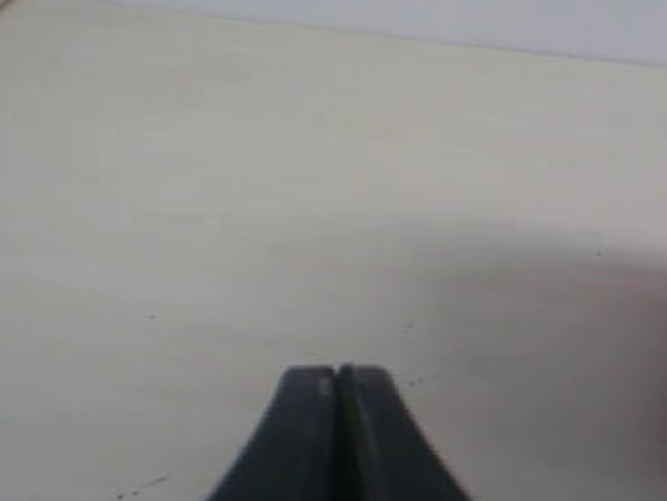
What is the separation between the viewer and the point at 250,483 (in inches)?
3.44

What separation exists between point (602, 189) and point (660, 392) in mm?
158

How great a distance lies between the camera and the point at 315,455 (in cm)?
9.3

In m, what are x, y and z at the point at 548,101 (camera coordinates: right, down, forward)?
(0.142, -0.098, 0.599)

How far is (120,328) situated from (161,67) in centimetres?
25.7

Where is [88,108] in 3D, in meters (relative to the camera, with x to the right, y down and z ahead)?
(-0.150, -0.087, 0.557)

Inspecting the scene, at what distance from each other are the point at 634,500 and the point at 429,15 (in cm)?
40.0

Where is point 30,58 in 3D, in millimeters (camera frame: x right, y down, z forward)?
(-201, -128, 605)

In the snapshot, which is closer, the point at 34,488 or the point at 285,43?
the point at 34,488

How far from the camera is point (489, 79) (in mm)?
622

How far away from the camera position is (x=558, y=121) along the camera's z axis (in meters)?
0.579

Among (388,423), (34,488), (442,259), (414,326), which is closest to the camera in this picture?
(388,423)

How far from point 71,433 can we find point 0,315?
0.258 feet

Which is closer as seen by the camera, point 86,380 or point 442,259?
point 86,380

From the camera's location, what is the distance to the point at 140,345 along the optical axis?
39.5cm

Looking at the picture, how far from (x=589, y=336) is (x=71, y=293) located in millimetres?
234

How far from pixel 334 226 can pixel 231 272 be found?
0.064 metres

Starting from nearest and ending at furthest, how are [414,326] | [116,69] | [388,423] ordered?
1. [388,423]
2. [414,326]
3. [116,69]

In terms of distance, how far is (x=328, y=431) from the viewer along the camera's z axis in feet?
0.321

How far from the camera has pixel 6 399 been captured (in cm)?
36.7

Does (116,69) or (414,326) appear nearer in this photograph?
(414,326)

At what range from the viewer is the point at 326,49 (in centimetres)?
64.5

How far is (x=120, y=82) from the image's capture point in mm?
586
